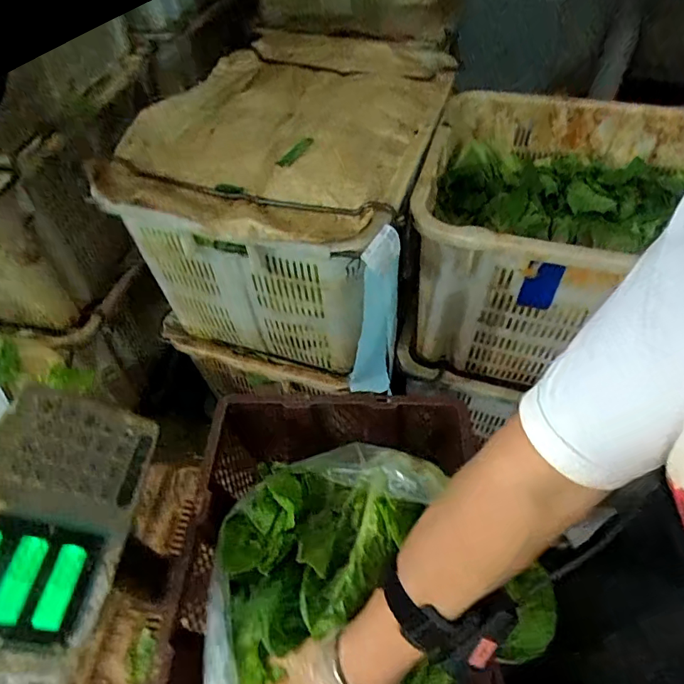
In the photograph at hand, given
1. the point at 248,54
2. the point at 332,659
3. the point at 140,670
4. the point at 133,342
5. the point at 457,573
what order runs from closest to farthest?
the point at 457,573 < the point at 332,659 < the point at 140,670 < the point at 248,54 < the point at 133,342

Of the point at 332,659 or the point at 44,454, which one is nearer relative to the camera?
the point at 332,659

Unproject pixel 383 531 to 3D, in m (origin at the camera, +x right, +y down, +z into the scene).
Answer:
(0.041, 0.188, 0.464)

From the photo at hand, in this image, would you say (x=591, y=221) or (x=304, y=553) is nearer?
(x=304, y=553)

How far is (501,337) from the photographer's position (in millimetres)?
805

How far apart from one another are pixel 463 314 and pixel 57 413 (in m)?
0.613

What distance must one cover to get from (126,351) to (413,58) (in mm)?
976

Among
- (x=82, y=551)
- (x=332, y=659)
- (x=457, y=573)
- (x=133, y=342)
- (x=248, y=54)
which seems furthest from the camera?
(x=133, y=342)

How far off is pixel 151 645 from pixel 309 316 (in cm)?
54.1

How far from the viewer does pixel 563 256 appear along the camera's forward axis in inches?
24.81

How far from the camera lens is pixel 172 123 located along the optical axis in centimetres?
87.0

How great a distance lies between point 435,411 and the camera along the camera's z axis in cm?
64.0

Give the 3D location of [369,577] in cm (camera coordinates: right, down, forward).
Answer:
(2.5, 21.6, 42.9)

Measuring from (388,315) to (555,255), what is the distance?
253mm

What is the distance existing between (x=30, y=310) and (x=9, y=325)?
62 millimetres

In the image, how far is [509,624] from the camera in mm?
350

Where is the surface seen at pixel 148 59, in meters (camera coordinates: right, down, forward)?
(-0.421, -0.615, 1.017)

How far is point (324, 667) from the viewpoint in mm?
382

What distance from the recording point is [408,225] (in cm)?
70.5

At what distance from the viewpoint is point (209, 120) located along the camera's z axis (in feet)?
2.789

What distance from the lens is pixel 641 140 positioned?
0.922 m

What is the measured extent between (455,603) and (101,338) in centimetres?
101.8

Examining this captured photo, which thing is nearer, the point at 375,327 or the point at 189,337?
the point at 375,327
